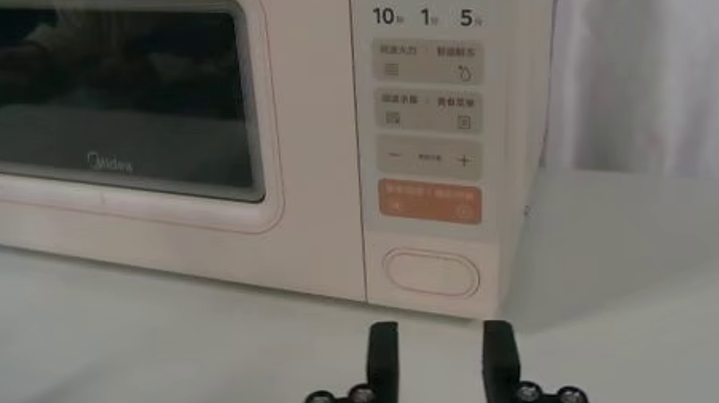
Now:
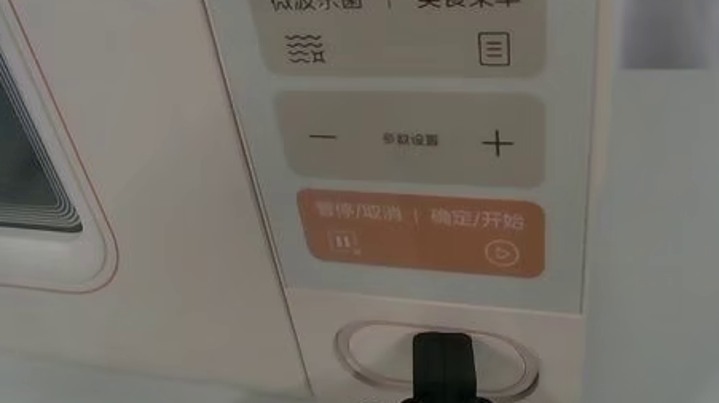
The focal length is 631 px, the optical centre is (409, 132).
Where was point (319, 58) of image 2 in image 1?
[397, 121]
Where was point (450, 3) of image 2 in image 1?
[449, 104]
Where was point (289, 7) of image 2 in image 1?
[389, 101]
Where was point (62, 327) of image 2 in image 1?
[236, 257]
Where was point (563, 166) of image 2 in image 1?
[489, 172]
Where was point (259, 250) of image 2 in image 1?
[355, 209]
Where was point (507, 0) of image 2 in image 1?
[469, 105]
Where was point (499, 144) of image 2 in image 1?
[465, 160]
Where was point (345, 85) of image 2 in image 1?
[406, 133]
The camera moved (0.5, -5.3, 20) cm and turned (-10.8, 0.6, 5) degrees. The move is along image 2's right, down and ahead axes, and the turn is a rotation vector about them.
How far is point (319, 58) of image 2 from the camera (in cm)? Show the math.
In image 1: (397, 121)
Lens distortion: small
Without the rotation = (397, 121) rotated by (10.8, -0.6, -5) degrees = (384, 2)
Disparity in x = 384 - 319 = 65 px
Pixels from centre = 384 - 409 = -25 px
Depth = (focal length * move right - pixels from centre * move ahead) / disparity = (631 * 0.5 - (-25) * 20) / 65 = (315.5 - (-500)) / 65 = 815.5 / 65 = 12.5 cm
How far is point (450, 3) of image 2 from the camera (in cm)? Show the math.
In image 1: (449, 104)
Lens distortion: small
Without the rotation = (449, 104) rotated by (10.8, -0.6, -5) degrees = (435, -21)
Disparity in y = -21 - 3 = -24 px
Pixels from centre = -21 - 132 = -153 px
Depth = (focal length * move down - pixels from centre * move ahead) / disparity = (631 * (-5.3) - (-153) * 20) / (-24) = (-3344.3 - (-3060)) / (-24) = -284.3 / (-24) = 11.8 cm
